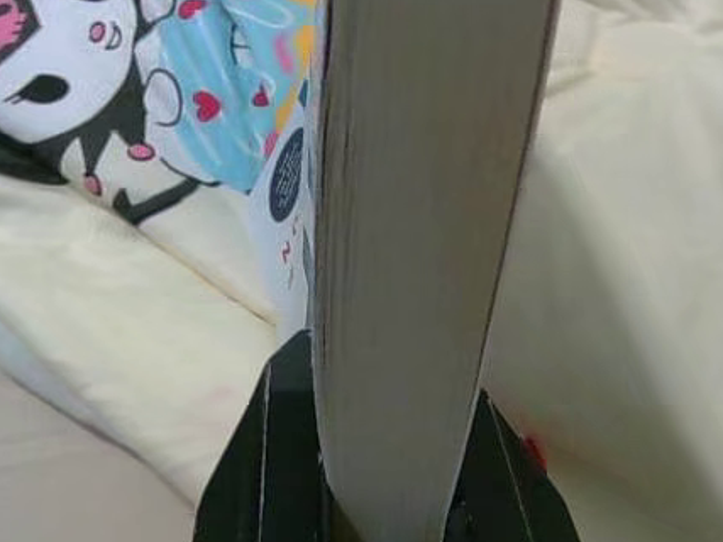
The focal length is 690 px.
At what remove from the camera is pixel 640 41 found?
0.249 metres

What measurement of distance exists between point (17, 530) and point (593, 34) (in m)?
0.262

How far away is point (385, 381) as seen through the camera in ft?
0.204

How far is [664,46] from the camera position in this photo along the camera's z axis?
244mm

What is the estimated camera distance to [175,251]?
24.5cm

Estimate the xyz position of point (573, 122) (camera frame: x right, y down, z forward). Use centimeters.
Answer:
(6.8, -4.7, 22.7)

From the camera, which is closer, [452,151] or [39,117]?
[452,151]

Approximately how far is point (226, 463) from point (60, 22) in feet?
0.951

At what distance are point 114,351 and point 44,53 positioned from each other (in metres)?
0.152

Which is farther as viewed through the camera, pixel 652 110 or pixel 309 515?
pixel 652 110

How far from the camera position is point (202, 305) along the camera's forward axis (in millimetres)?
231

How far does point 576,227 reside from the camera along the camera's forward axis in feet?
0.653

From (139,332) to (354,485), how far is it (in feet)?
0.575

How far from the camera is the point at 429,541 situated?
0.069m

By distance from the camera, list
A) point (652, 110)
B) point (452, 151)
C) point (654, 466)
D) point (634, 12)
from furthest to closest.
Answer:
point (634, 12) > point (652, 110) > point (654, 466) > point (452, 151)

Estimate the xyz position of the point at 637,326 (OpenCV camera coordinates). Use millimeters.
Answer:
(69, 14, 179)

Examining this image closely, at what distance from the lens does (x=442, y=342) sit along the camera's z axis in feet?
0.201

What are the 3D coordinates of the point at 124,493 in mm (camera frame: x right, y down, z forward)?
(-76, 72, 217)

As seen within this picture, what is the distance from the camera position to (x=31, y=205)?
0.267m

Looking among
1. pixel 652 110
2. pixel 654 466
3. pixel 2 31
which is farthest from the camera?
pixel 2 31

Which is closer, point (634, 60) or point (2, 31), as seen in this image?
point (634, 60)

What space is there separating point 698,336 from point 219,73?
0.194m
